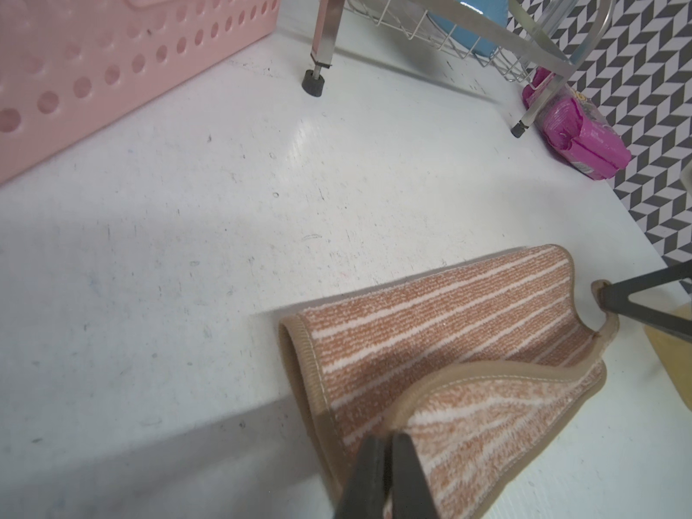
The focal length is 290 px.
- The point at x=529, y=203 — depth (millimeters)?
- Somewhere near 331 millimeters.
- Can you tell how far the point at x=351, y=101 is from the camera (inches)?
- About 10.5 inches from the camera.
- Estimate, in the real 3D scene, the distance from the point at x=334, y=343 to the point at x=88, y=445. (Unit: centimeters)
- They're about 9.0 centimeters apart.
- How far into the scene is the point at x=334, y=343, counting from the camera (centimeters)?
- 13.2 centimeters.
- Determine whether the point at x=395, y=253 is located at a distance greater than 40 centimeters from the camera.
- no
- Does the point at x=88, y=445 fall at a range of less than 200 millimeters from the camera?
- yes
